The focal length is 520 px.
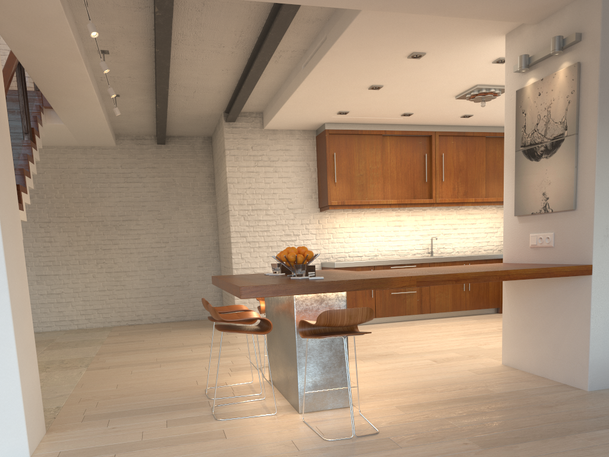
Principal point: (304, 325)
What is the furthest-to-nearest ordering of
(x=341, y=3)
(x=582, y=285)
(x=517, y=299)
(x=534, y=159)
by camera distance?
(x=517, y=299) → (x=534, y=159) → (x=582, y=285) → (x=341, y=3)

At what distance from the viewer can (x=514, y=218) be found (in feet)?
14.5

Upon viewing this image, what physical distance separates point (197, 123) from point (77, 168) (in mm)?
2075

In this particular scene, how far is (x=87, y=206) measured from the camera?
822 cm

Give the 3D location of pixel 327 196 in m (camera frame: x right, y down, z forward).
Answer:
(0.32, -1.80, 7.21)

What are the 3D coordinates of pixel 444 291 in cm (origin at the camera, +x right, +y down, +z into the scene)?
(208, -50, 770)

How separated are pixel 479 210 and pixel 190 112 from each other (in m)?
4.69

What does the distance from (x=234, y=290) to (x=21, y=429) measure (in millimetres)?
1456

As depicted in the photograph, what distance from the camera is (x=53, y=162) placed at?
802 cm

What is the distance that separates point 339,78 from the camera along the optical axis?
17.3ft

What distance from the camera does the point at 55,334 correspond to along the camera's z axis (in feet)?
26.2

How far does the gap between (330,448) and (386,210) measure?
5.70m

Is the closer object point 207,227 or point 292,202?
point 292,202

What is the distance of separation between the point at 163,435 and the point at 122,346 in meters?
3.64

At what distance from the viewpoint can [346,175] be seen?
7.26 meters

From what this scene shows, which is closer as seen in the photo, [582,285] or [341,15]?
[582,285]

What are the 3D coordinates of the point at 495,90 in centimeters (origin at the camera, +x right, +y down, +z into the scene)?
(212, -260, 576)

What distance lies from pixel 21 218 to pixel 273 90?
324 cm

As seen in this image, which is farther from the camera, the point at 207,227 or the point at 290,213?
the point at 207,227

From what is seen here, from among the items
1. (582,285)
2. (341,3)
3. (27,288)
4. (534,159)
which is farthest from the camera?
(534,159)

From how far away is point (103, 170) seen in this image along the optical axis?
8.22 meters

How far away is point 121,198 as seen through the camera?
8340mm

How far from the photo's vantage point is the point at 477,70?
17.1 feet
